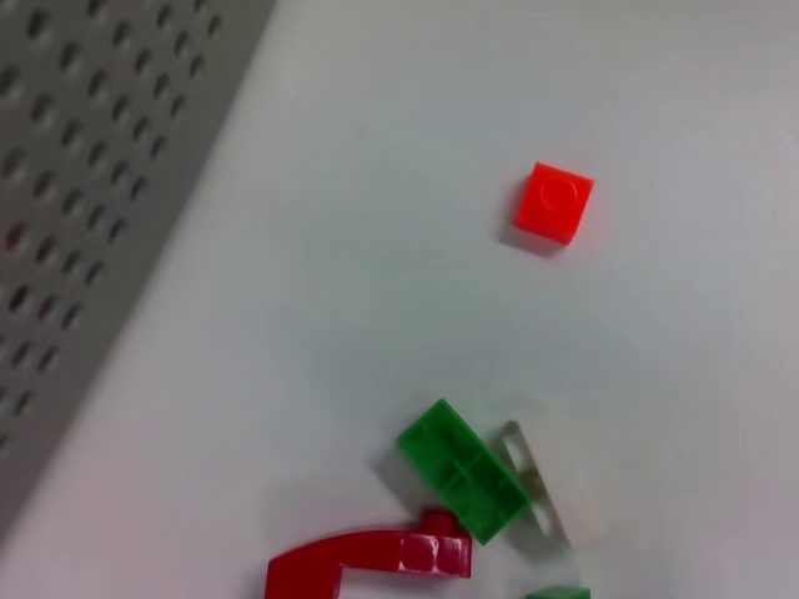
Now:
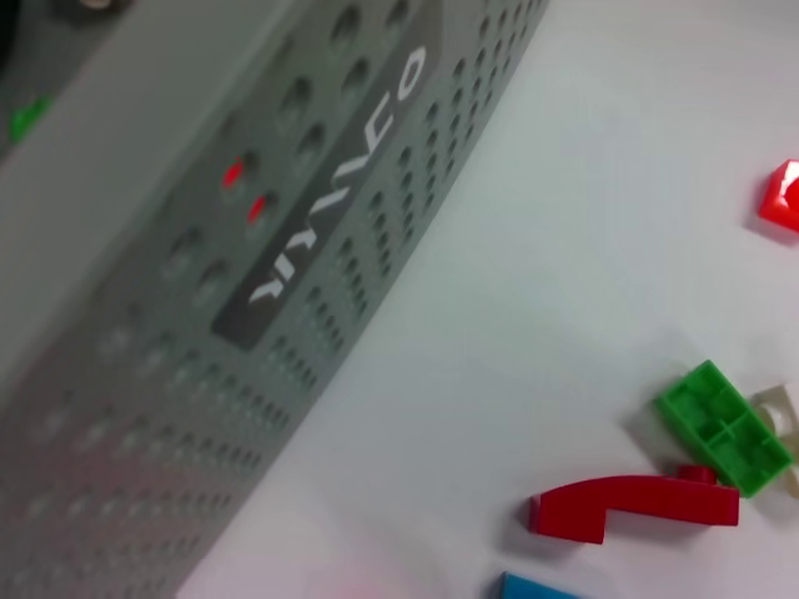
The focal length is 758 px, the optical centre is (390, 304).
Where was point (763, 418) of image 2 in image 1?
[501, 456]
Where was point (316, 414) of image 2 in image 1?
[49, 486]
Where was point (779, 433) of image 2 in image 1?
[519, 471]
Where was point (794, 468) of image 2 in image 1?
[534, 507]
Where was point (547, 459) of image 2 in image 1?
[293, 512]
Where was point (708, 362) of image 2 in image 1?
[442, 401]
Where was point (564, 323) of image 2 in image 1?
[310, 363]
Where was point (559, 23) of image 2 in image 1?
[295, 22]
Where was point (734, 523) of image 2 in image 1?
[467, 575]
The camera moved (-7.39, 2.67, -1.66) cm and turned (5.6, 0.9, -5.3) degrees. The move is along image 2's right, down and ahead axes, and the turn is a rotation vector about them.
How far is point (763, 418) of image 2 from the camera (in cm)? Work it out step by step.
Match in image 1: (501, 456)
Lens distortion: small
Corrected for the turn = (501, 456) rotated by (-5.6, -0.9, 5.3) degrees = (473, 544)
Disparity in x = 473 − 763 = -290 px
Pixels from centre = 473 − 390 = 83 px
Depth = (focal length × move right − pixels from centre × move ahead) / disparity = (758 × (-7.39) − 83 × (-1.66)) / (-290) = (-5601.62 − (-137.78)) / (-290) = -5463.84 / (-290) = 18.8 cm
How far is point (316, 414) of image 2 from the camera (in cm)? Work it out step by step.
Match in image 1: (49, 486)
Lens distortion: small
Corrected for the turn = (49, 486) rotated by (-5.6, -0.9, 5.3) degrees = (6, 534)
Disparity in x = 6 − 316 = -310 px
Pixels from centre = 6 − 390 = -384 px
Depth = (focal length × move right − pixels from centre × move ahead) / disparity = (758 × (-7.39) − (-384) × (-1.66)) / (-310) = (-5601.62 − 637.44) / (-310) = -6239.06 / (-310) = 20.1 cm
